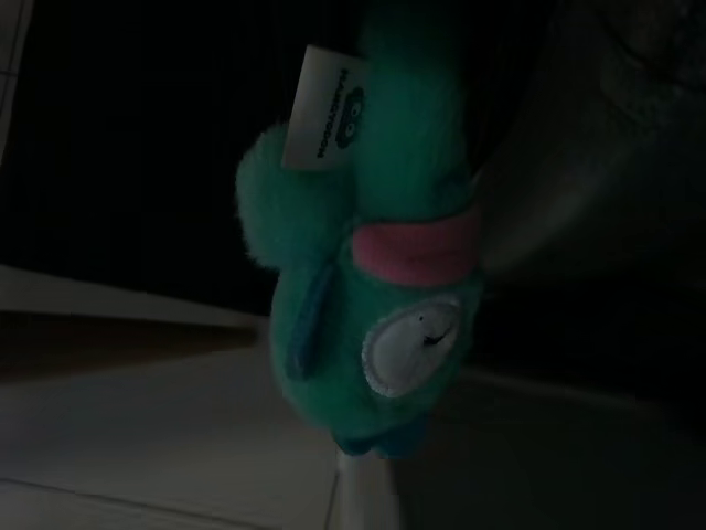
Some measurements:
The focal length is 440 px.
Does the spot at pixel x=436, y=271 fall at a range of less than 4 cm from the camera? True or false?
False
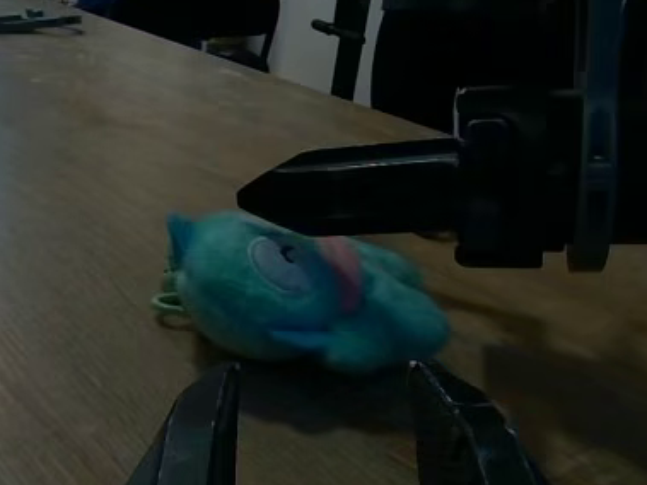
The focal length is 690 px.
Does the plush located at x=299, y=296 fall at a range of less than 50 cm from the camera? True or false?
True
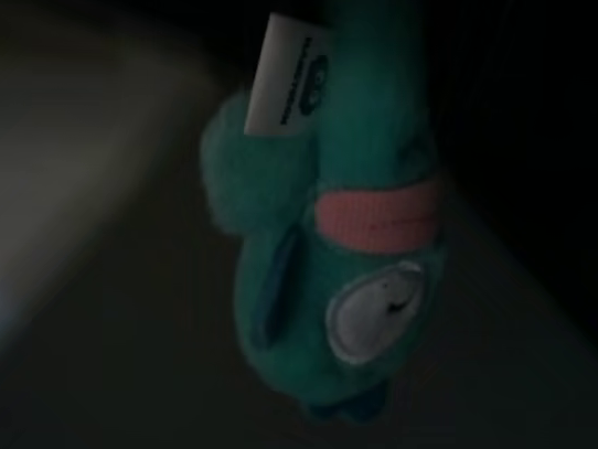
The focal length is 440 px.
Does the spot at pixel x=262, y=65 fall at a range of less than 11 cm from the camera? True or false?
True
